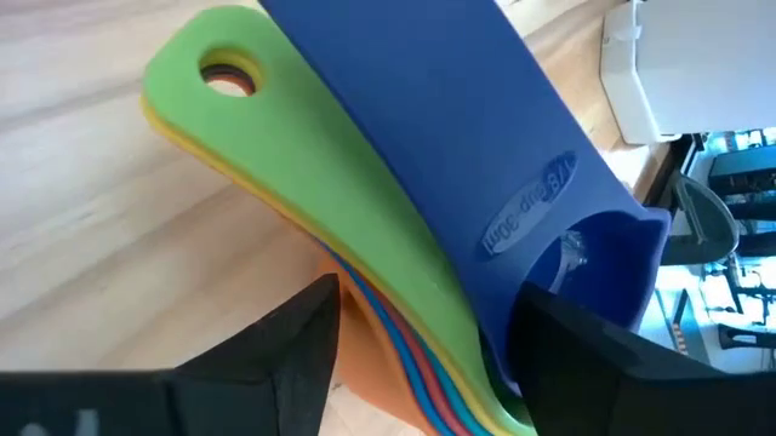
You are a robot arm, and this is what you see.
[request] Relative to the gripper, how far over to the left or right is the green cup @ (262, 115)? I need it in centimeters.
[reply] 3.0 cm left
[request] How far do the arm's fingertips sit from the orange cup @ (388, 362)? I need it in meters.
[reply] roughly 0.023 m
